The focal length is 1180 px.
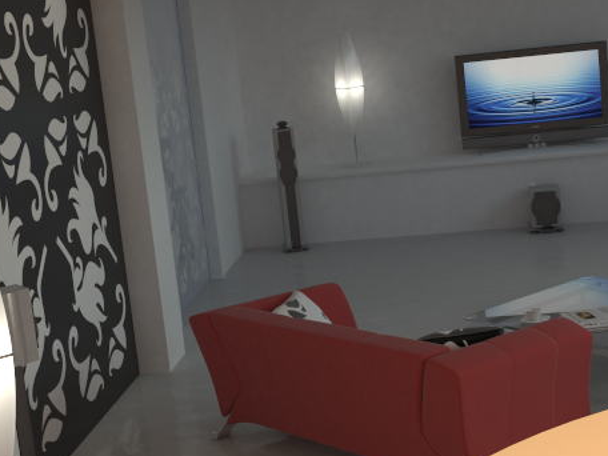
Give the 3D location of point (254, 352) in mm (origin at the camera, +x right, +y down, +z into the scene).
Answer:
(-240, 594, 5667)

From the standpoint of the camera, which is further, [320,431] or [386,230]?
[386,230]

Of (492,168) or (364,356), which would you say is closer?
(364,356)

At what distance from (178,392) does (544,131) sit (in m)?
5.18

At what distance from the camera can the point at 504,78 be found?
10807mm

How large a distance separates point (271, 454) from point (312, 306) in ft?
2.54

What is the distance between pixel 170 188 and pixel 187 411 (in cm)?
259

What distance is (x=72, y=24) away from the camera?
6.72 m

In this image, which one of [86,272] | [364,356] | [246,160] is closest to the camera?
[364,356]

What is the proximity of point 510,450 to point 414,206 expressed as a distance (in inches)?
376

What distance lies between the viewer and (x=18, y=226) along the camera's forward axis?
572 cm

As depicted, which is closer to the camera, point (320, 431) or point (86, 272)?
point (320, 431)

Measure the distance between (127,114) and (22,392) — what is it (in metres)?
2.47

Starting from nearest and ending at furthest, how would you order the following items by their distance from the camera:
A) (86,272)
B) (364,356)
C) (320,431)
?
(364,356) → (320,431) → (86,272)

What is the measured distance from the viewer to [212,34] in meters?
10.4

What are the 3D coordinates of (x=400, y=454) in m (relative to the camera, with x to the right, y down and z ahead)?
(0.42, 0.97, 5.15)

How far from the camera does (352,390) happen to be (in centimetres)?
521

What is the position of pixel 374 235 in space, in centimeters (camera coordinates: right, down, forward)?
(64, 7, 1090)

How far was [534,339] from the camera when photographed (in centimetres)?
507

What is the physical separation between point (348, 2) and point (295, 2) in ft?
1.67

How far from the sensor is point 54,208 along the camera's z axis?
622 centimetres

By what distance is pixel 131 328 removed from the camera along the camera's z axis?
24.2ft

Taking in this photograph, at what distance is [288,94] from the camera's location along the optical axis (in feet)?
37.2
